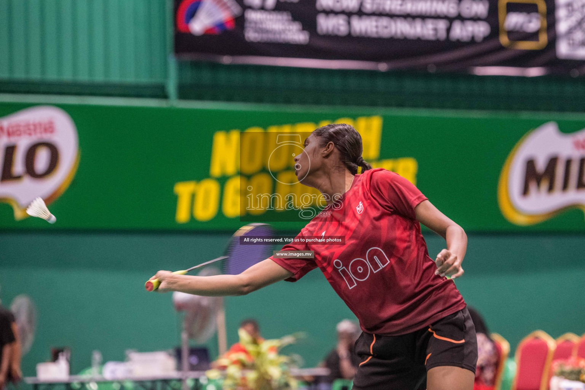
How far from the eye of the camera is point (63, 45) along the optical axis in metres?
15.8

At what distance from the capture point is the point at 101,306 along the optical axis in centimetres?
1496

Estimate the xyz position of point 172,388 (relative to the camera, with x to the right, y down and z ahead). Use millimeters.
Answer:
(-1127, 1818, 11773)

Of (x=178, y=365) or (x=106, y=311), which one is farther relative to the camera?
(x=106, y=311)

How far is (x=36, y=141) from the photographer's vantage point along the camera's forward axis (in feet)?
48.7

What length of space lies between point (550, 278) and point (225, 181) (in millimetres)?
4866

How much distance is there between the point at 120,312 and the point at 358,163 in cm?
1035

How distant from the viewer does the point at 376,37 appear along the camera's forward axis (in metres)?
16.6

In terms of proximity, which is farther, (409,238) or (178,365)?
(178,365)

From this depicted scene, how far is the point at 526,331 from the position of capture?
1683cm

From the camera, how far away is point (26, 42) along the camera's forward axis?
1557cm

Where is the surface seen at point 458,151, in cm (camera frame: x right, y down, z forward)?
(223, -58, 1680)

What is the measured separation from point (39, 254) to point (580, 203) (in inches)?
294

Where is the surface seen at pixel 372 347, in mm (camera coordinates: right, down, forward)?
(304, 579, 4754)

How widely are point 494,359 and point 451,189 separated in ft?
23.0

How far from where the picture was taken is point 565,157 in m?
17.3

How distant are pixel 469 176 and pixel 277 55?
3058mm

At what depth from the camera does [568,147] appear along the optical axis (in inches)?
682

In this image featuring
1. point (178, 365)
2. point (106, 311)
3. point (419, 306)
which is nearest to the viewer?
point (419, 306)

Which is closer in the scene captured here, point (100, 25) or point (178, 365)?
point (178, 365)

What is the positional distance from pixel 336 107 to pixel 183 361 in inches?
218

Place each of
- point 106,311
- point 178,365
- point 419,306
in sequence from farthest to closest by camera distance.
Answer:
point 106,311 > point 178,365 > point 419,306

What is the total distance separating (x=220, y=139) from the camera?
15.7m
